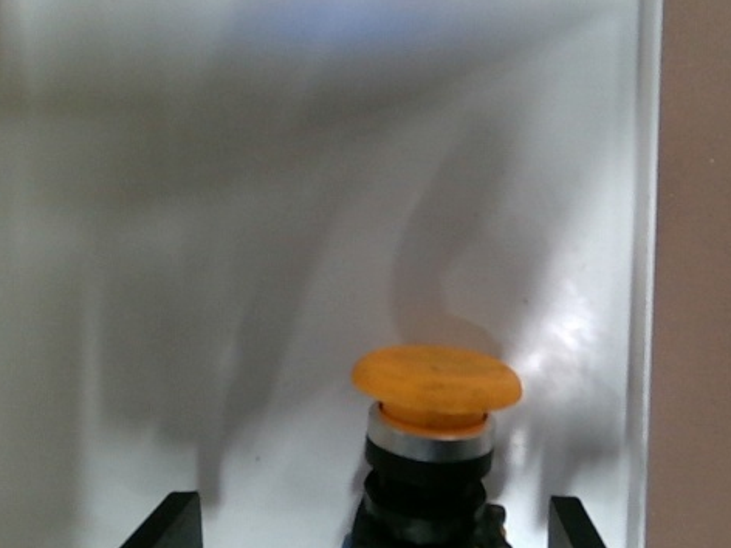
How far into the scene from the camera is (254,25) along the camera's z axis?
0.16 metres

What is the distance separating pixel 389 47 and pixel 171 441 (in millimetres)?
121

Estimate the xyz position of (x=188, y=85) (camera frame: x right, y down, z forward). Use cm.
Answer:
(-4.6, -4.9, 16.3)

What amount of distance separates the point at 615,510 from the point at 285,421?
90mm

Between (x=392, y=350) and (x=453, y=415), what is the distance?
0.082ft

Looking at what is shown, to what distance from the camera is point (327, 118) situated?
158 millimetres

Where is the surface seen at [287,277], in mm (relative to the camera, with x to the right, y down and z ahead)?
(-20, 1, 161)

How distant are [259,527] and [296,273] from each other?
71 mm

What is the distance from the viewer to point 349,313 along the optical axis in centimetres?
15.9

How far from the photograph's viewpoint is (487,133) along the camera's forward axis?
151 mm

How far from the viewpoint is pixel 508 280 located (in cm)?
15.1

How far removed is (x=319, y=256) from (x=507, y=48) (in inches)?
2.79

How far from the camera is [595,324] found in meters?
0.15

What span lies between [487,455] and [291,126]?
0.10 meters

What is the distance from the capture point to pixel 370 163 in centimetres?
15.6

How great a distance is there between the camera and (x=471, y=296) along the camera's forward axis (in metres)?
0.15

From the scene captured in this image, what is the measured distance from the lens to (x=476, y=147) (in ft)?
0.50

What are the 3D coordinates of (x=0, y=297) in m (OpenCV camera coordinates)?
(-0.100, 0.007, 0.173)
